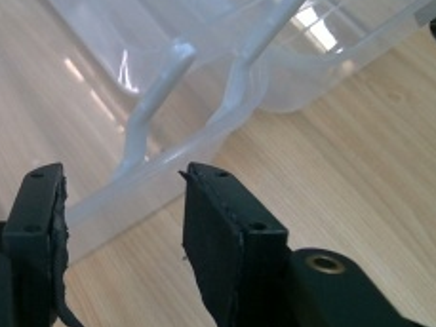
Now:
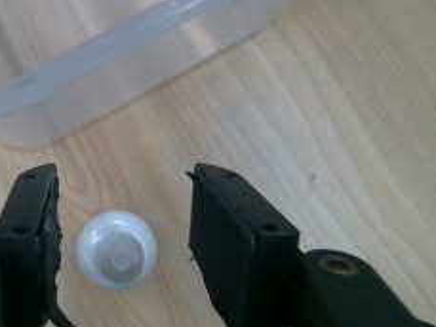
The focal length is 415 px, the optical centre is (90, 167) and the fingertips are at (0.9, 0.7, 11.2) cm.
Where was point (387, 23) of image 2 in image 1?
[284, 177]
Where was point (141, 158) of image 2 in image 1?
[108, 294]
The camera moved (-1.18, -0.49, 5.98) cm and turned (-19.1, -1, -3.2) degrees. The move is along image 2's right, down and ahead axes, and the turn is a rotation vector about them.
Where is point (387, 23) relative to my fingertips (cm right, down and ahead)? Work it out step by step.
In image 1: (284, 177)
Lens distortion: small
Without the rotation = (284, 177) rotated by (19.1, 1, 3.2) degrees = (305, 46)
Parallax in x = 305 - 387 = -82 px
Pixels from centre = 305 - 90 = 215 px
Depth = (focal length · move right - pixels from centre · move ahead) / parallax = (415 · (-1.18) - 215 · 5.98) / (-82) = (-489.7 - 1285.7) / (-82) = -1775.4 / (-82) = 21.7 cm
Right of the camera ≈ 15.7 cm
Down from the camera ≈ -7.6 cm
Offset = (right, down, depth) - fingertips = (15.7, -7.6, 21.7) - (0.9, 0.7, 11.2) = (14.8, -8.3, 10.5) cm
Would the fingertips close on that exact spot? no
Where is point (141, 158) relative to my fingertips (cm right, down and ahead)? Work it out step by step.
In image 1: (108, 294)
Lens distortion: small
Without the rotation = (108, 294) rotated by (19.1, 1, 3.2) degrees = (111, 153)
Parallax in x = 111 - 141 = -30 px
Pixels from centre = 111 - 90 = 21 px
Depth = (focal length · move right - pixels from centre · move ahead) / parallax = (415 · (-1.18) - 21 · 5.98) / (-30) = (-489.7 - 125.58) / (-30) = -615.28 / (-30) = 20.5 cm
Right of the camera = (x - centre x) · depth / focal length = (141 - 90) · 20.5 / 415 = 2.5 cm
Down from the camera = (y - centre y) · depth / focal length = (158 - 167) · 20.5 / 415 = -0.4 cm
Offset = (right, down, depth) - fingertips = (2.5, -0.4, 20.5) - (0.9, 0.7, 11.2) = (1.6, -1.1, 9.3) cm
Would the fingertips close on that exact spot? no
